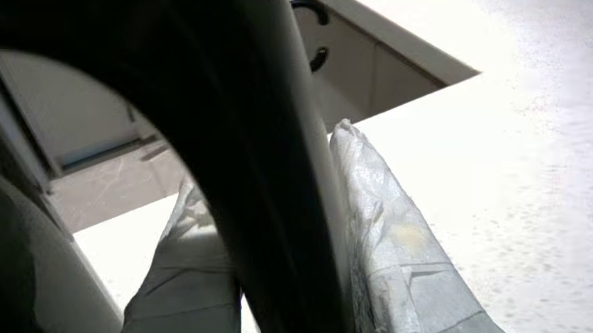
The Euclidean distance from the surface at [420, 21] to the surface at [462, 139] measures 10 in.
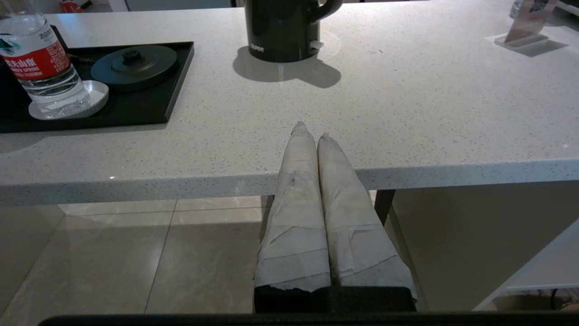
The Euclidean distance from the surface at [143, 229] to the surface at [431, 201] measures 44 in.
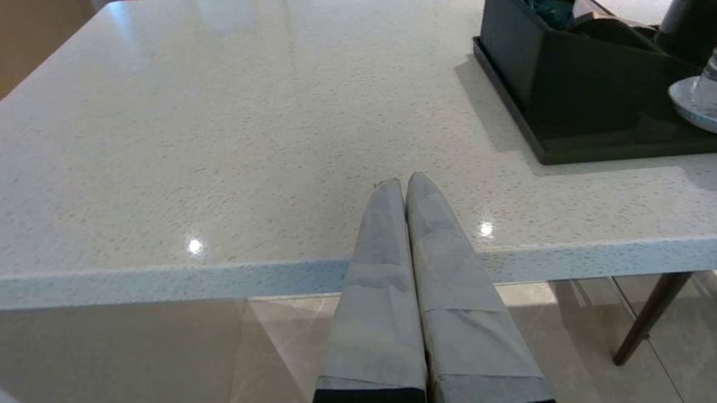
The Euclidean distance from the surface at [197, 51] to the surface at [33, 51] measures 75 in.
